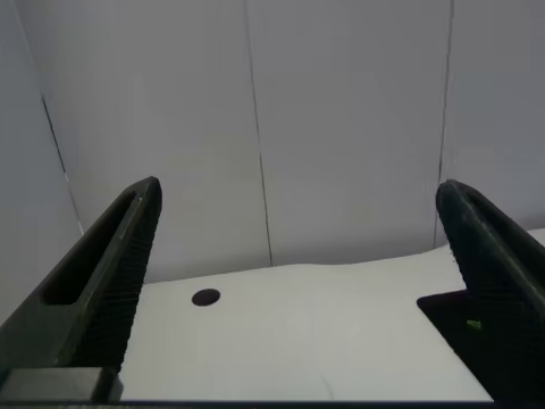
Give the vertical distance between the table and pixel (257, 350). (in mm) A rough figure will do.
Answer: 0
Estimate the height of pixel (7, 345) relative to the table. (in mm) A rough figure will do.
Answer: 405
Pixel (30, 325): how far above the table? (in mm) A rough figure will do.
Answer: 405
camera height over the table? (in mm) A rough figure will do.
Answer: 448
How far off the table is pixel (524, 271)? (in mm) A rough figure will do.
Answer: 399
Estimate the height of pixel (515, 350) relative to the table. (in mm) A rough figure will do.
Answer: 384
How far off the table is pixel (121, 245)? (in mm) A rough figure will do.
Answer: 409
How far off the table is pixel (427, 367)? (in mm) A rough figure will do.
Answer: 0
